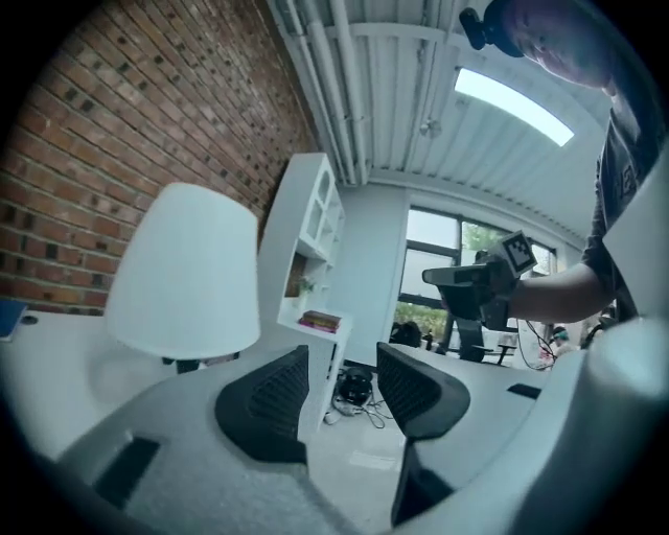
Q1. How far is point (414,240) located from point (321,128) in m? Format: JSON
A1. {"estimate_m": 2.04}

Q2. checking depth order, point (473,247) or point (273,177) nearer the camera? Format: JSON
A2. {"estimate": "point (273,177)"}

Q3. Find the distance between point (382,181) and point (273,177). (in m) Format: JSON
A3. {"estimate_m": 1.79}

